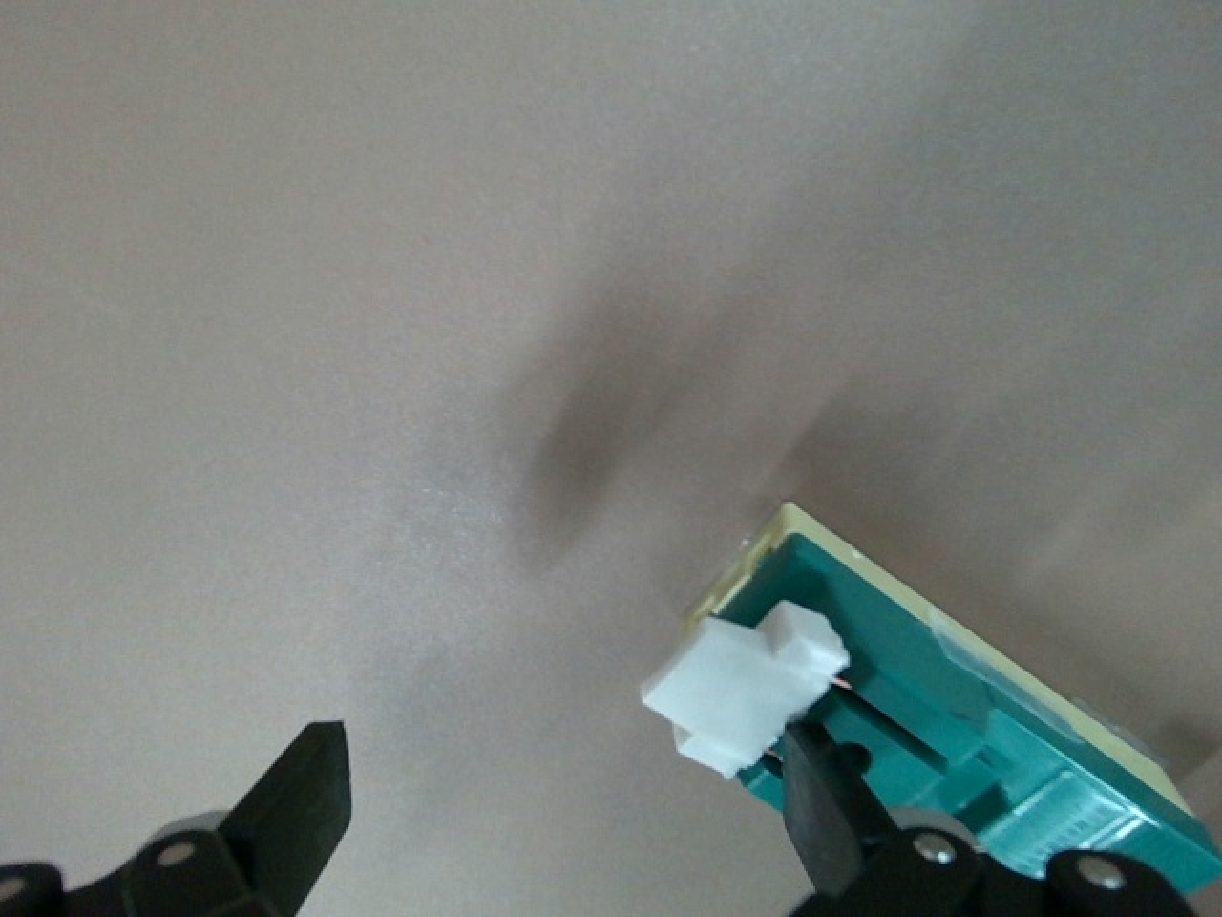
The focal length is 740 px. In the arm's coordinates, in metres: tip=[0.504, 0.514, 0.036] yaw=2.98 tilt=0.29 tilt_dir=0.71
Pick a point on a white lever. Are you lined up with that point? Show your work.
White lever: at (745, 690)
Going straight down, the gripper lands at: (598, 644)
Offset right in the image ~ 0.038 m
Offset up in the image ~ 0.019 m (measured parallel to the ground, though from here the point appears below the landing spot)
Image right, in the arm's axes = (cos(yaw), sin(yaw)) = (cos(2.98), sin(2.98)) = (-0.987, 0.161)
Image up, in the arm's axes = (-sin(yaw), cos(yaw)) = (-0.161, -0.987)
Move = offset right * image right + offset up * image up = 0.038 * (-0.987, 0.161) + 0.019 * (-0.161, -0.987) = (-0.041, -0.013) m
Target = tip + move = (0.504, 0.514) + (-0.041, -0.013) = (0.463, 0.501) m
Distance to move = sqrt((-0.041)**2 + (-0.013)**2) = 0.043 m
Lined up (within 0.02 m)? 0.043 >= 0.02, so no
